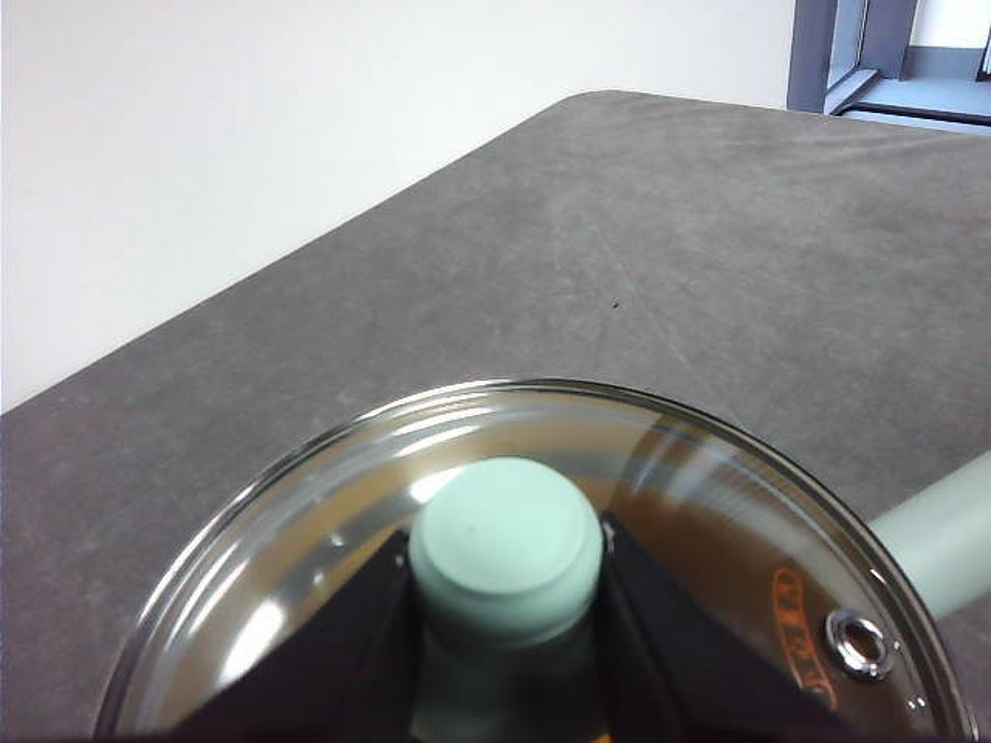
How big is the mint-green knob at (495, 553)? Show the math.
Real size ≈ 2.8 cm
Endpoints: (409, 553), (601, 553)
Size in pixels = 601 - 409 = 192 px
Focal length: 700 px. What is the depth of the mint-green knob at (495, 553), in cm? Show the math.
Distance = focal length × real size / size in pixels = 700 × 2.8 / 192 = 10.2 cm
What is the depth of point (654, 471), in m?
0.167
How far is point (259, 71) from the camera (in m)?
0.535
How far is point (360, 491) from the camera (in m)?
0.167
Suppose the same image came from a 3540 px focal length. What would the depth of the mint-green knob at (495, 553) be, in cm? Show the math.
Distance = focal length × real size / size in pixels = 3540 × 2.8 / 192 = 51.6 cm
